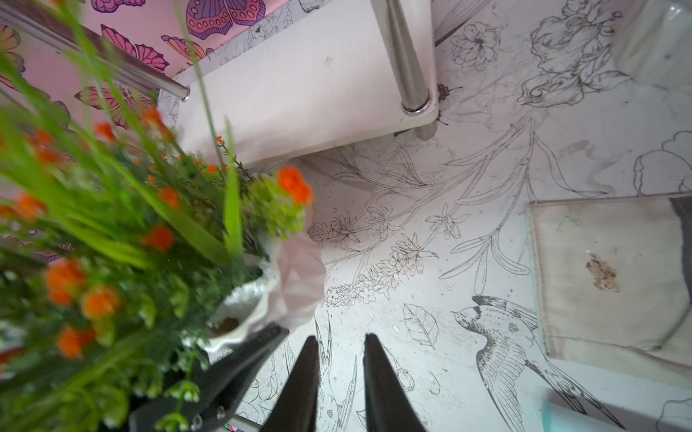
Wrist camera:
How much space is there between your fingertips and the stained cloth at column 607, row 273? Answer in millimetres. Just the number.
249
